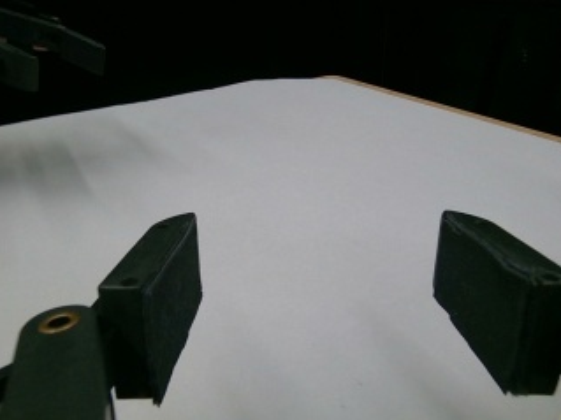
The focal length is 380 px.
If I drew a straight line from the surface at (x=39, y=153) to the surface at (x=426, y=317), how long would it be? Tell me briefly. Straight line: 0.375 m.
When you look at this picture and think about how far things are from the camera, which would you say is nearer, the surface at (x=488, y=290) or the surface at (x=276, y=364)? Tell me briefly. Going with the surface at (x=488, y=290).
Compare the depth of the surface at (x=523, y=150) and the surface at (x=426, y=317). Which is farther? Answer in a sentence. I think the surface at (x=523, y=150).
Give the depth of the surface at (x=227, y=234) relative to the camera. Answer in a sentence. I'd estimate 0.258 m.
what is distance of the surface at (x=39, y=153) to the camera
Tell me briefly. 0.373 m, roughly.
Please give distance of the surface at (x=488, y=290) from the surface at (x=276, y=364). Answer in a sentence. It comes to 0.118 m.
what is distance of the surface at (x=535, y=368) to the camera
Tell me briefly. Looks like 0.070 m.
